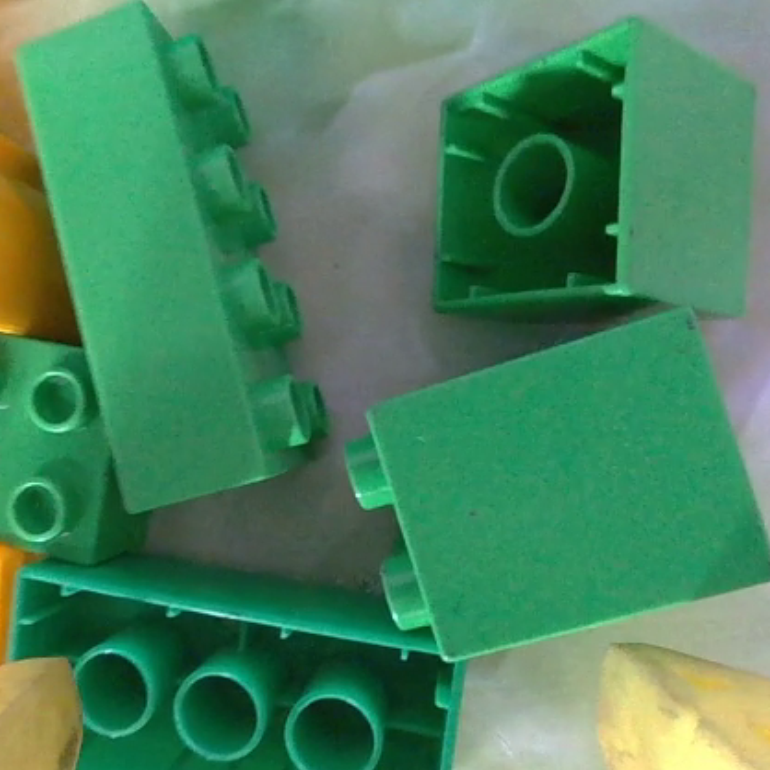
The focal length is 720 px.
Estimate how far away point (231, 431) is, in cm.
8.8
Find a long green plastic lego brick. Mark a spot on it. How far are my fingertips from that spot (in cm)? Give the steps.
Where the fingertips would meet: at (337, 687), depth ≈ 9.3 cm
Long green plastic lego brick: at (185, 321), depth ≈ 8.9 cm
Forward = object depth - fingertip depth = 8.9 - 9.3 = -0.4 cm
Right of the fingertips ≈ -1.9 cm
Down from the fingertips ≈ -4.7 cm
Distance = sqrt(forward^2 + right^2 + down^2) = sqrt((-0.4)^2 + (-1.9)^2 + (-4.7)^2) = 5.1 cm
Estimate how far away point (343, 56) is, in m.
0.12
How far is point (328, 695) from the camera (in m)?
0.09
